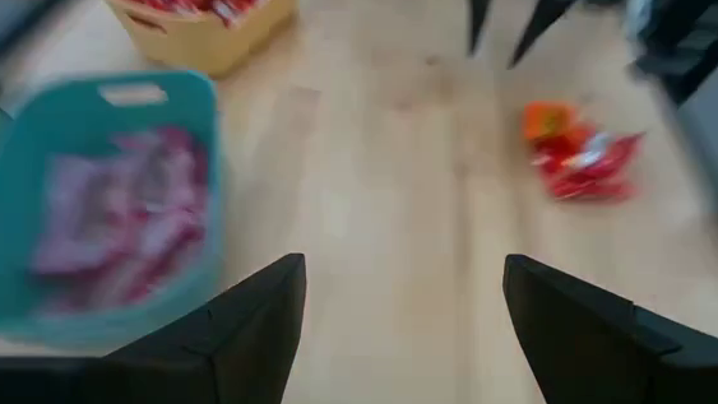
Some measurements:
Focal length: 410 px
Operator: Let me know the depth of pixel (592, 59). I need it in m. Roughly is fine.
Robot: about 0.50 m
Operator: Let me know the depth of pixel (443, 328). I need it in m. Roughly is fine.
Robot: about 0.30 m
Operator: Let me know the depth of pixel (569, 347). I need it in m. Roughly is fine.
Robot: about 0.08 m
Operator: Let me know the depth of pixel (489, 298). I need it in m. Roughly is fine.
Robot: about 0.31 m
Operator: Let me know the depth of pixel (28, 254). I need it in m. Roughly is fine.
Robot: about 0.30 m
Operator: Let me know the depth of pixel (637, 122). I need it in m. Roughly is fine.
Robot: about 0.43 m
